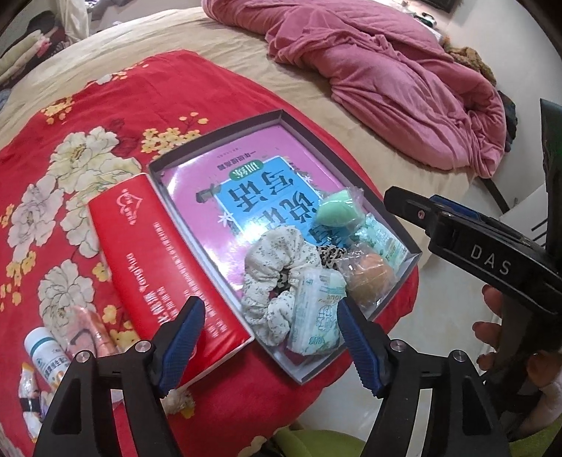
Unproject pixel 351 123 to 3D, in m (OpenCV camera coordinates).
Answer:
(0.141, -0.211, 0.408)

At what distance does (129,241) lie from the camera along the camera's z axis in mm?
147

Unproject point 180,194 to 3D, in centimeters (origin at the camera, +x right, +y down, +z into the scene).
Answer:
(-12.4, -4.3, 26.0)

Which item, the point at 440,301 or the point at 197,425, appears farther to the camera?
the point at 440,301

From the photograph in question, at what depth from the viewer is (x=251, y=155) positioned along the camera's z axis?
12.14 inches

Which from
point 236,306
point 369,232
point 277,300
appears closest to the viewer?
point 277,300

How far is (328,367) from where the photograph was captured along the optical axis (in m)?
0.21

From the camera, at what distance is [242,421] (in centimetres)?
16.2

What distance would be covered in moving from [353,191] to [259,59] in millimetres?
510

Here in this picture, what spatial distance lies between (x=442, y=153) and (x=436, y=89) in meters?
0.18

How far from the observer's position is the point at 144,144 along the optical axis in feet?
0.97

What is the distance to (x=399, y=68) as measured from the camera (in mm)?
342

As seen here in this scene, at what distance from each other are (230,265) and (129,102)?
1.313 feet

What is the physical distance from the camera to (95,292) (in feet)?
0.61

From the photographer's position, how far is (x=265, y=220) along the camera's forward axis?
0.27m

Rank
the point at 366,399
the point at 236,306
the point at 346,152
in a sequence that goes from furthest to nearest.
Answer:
the point at 366,399 > the point at 346,152 > the point at 236,306

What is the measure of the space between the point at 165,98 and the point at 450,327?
133.1 centimetres

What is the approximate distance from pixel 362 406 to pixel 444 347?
0.48 m

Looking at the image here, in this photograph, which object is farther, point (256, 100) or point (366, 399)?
point (366, 399)

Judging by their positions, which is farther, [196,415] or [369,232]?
[369,232]

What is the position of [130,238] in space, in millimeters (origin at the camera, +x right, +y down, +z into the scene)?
(-116, 6, 148)

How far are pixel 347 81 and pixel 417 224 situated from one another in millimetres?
406

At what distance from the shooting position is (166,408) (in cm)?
12.4
